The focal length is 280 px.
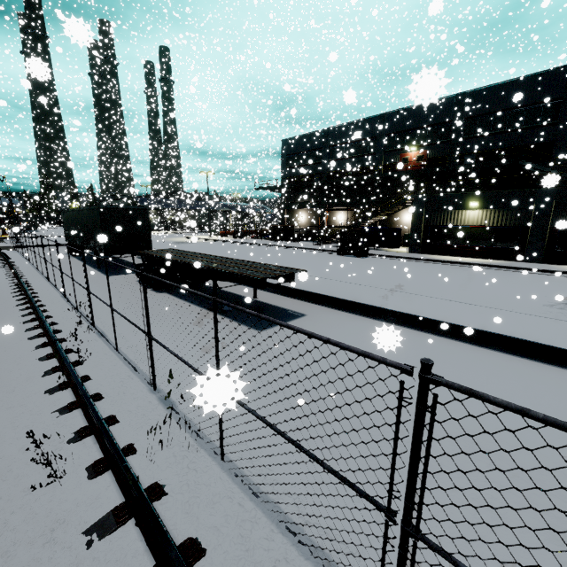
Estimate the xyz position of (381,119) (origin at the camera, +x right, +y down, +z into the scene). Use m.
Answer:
(11.41, -19.15, 33.03)

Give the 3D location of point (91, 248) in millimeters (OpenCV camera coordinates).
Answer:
(-12707, -2318, 18781)

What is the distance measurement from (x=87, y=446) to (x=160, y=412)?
93 cm

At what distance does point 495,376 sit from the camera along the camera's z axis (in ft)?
19.9

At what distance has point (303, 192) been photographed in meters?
42.9

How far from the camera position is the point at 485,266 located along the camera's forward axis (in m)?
18.9

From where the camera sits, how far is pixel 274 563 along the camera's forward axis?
236 centimetres

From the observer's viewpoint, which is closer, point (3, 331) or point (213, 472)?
point (213, 472)

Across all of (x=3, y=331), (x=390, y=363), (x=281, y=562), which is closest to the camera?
(x=390, y=363)

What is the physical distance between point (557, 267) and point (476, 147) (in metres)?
13.2

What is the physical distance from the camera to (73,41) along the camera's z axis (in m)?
1.88

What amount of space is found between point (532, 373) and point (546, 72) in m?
30.7

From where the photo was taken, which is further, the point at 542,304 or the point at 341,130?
the point at 341,130

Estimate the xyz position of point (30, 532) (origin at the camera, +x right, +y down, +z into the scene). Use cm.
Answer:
(-232, 229, 261)

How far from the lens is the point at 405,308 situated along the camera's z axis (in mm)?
9172

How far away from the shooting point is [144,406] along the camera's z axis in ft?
14.2

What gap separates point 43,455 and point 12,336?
546 cm

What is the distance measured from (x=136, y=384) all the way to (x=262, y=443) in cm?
261

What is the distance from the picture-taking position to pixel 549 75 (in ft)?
76.6

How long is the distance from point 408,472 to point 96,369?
18.5ft

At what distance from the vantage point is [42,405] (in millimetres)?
4383

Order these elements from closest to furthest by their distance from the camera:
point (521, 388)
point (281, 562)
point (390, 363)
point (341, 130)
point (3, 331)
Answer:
point (390, 363) → point (281, 562) → point (3, 331) → point (521, 388) → point (341, 130)

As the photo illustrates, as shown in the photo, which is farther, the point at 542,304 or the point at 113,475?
the point at 542,304
